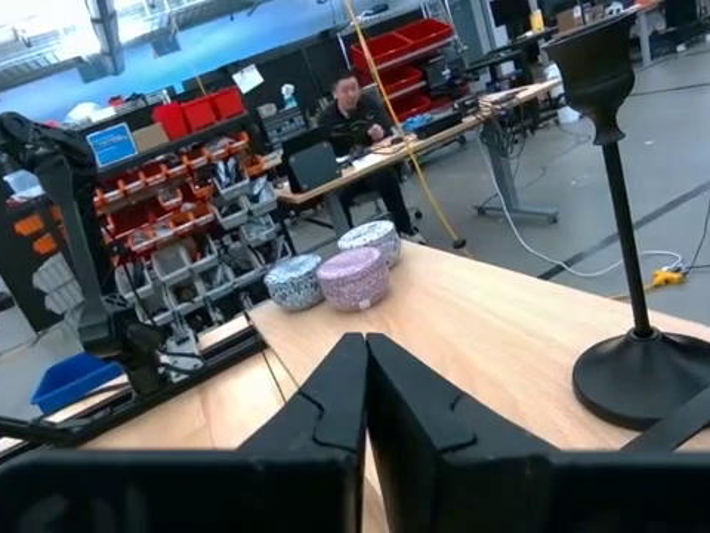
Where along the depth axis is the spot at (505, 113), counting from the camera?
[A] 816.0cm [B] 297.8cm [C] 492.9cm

[B] 297.8cm

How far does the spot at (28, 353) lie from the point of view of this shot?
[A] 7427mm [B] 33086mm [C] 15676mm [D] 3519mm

[D] 3519mm

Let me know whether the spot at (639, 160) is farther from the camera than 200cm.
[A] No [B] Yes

[B] Yes

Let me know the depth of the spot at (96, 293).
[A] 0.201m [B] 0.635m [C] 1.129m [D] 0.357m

[B] 0.635m

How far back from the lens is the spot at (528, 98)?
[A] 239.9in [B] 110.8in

[B] 110.8in

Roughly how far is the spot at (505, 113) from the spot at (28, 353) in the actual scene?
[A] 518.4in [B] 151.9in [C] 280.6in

[B] 151.9in

